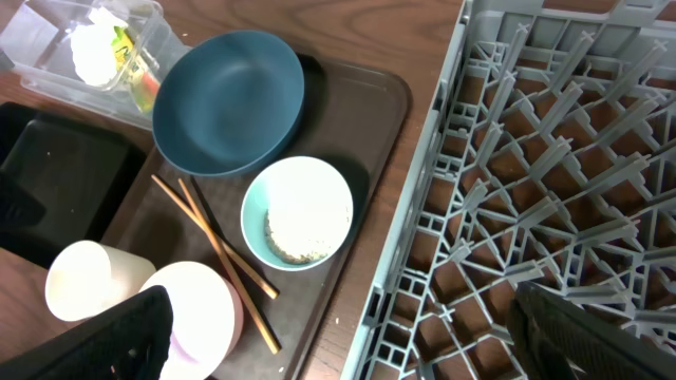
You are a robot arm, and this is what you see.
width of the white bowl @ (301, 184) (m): 0.121
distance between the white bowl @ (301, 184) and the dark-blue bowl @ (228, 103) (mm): 175
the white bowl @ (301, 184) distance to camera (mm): 389
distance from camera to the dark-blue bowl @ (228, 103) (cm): 47.0
